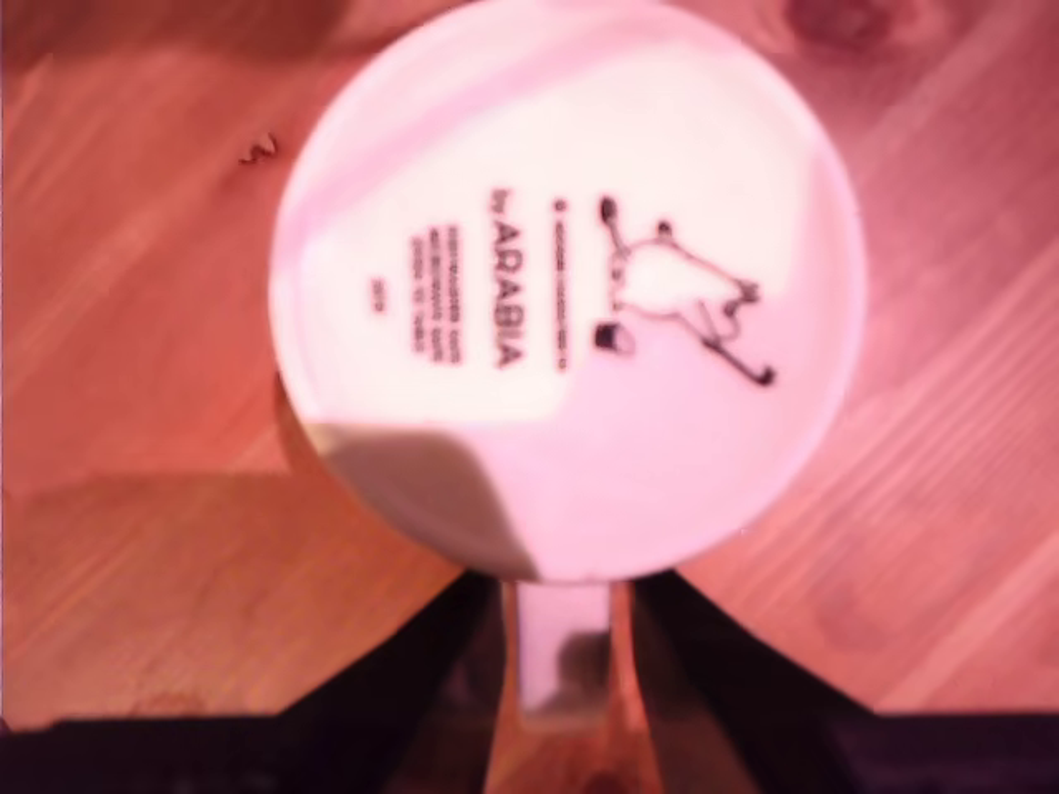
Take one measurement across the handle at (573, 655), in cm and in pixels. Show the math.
Actual size ~ 1.3 cm
Endpoints: (520, 655), (608, 655)
Size in pixels = 608 - 520 = 88 px
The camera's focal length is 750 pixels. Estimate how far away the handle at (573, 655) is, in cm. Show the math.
Depth = focal length * actual size / size in pixels = 750 * 1.3 / 88 = 11.1 cm
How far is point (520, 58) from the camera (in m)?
0.087
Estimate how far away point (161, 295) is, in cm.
16.8
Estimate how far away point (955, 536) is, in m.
0.170
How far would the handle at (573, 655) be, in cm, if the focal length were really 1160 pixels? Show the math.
Depth = focal length * actual size / size in pixels = 1160 * 1.3 / 88 = 17.1 cm
